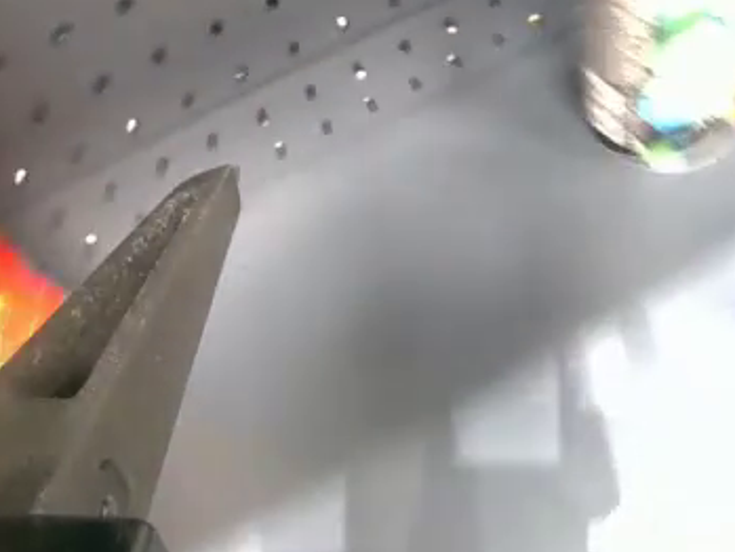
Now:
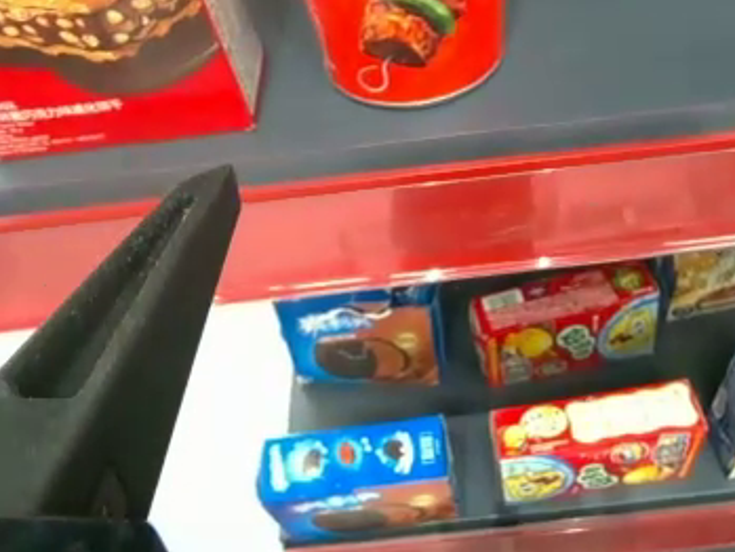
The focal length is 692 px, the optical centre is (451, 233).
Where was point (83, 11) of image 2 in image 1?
out of view
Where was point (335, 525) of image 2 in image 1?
out of view
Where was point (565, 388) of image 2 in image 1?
out of view
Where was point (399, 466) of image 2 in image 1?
out of view
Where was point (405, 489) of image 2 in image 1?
out of view
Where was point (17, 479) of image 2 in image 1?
on the gripper
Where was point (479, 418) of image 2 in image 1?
out of view
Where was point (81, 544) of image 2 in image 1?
on the gripper
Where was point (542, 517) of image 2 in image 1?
out of view
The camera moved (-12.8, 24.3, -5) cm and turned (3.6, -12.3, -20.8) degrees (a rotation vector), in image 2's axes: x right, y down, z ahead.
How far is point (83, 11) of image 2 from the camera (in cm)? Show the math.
Same point in image 1: out of view, so can't triangulate
Depth by eye ≈ 20.5 cm
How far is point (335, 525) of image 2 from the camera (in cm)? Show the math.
Same point in image 1: out of view, so can't triangulate
Depth by eye ≈ 46.5 cm
